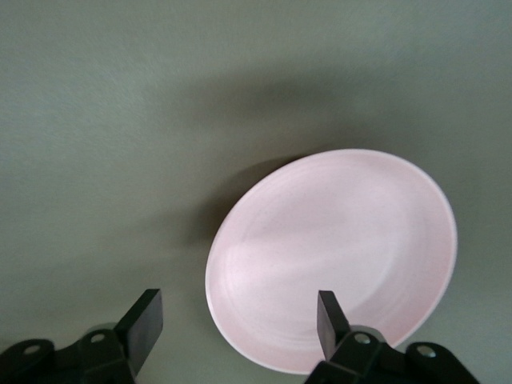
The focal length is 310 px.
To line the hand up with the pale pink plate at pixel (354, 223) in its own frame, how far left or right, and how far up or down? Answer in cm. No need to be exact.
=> 9cm right, then 3cm up.
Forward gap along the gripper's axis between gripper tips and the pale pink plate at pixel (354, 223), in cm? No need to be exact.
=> 9cm.
